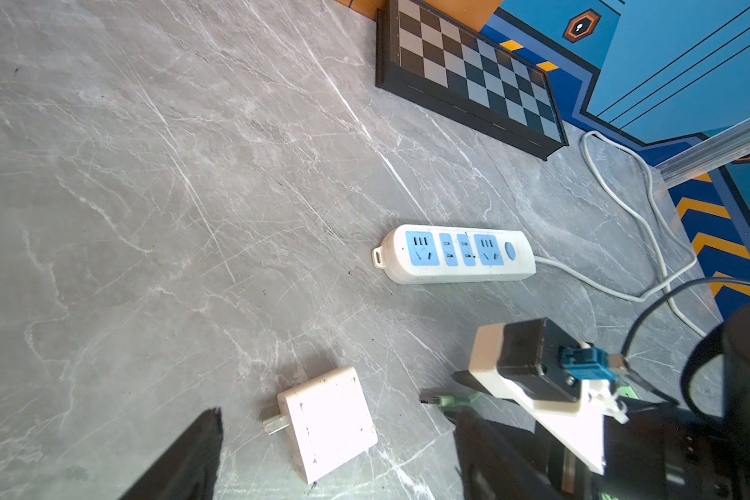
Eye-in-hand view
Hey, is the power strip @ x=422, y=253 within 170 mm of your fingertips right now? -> No
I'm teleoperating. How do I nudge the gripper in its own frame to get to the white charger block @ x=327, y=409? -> Left: 10 mm, down: 103 mm, forward: 84 mm
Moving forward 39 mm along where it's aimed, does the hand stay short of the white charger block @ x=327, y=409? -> Yes
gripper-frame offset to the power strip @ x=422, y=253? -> Right: 79 mm, down: 51 mm, forward: 205 mm
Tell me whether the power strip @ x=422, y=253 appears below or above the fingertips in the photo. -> Above
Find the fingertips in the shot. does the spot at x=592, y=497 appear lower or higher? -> Lower
